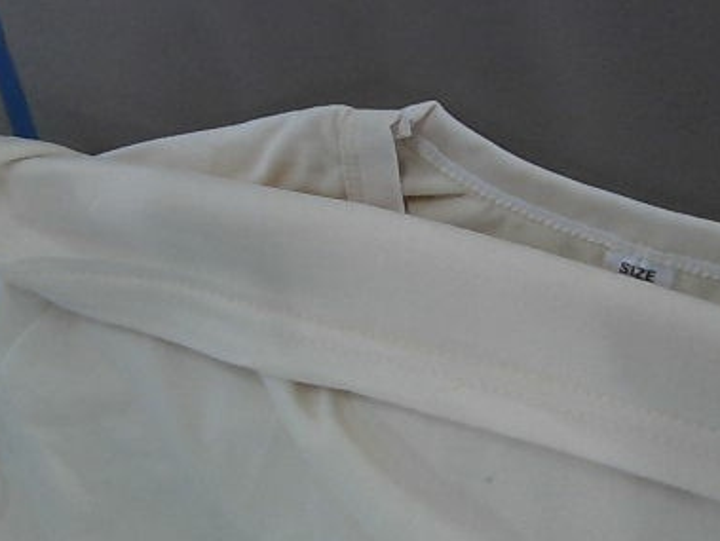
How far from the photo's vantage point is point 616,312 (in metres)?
0.24

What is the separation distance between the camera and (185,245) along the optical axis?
0.29 meters

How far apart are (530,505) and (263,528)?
9.3 centimetres

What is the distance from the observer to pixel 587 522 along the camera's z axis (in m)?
0.26

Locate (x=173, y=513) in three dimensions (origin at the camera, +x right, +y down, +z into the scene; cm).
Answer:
(-6.4, 8.4, 31.9)

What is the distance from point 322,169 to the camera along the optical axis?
26.6cm

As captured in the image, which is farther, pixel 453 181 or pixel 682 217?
pixel 453 181

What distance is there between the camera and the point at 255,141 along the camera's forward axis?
27.2cm

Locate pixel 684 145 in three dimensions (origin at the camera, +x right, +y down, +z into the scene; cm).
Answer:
(9.0, -3.5, 23.5)

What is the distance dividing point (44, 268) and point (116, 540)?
0.10 meters

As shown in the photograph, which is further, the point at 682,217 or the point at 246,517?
the point at 246,517

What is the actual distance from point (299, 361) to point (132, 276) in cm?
6.4

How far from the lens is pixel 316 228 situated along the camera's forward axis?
0.27 m

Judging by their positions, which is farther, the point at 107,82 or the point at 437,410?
the point at 107,82

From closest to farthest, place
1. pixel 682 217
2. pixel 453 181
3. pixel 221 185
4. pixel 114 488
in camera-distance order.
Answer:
pixel 682 217
pixel 453 181
pixel 221 185
pixel 114 488

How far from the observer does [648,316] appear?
0.23 meters

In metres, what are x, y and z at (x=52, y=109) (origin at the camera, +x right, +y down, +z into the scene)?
(-0.107, -0.057, 0.313)

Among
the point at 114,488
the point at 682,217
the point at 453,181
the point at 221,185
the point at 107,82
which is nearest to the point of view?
the point at 682,217

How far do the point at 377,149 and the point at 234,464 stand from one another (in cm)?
11.9

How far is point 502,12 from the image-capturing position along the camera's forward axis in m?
0.25

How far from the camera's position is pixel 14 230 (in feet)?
1.03

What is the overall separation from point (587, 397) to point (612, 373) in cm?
1.1

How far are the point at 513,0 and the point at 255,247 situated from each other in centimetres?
10.9
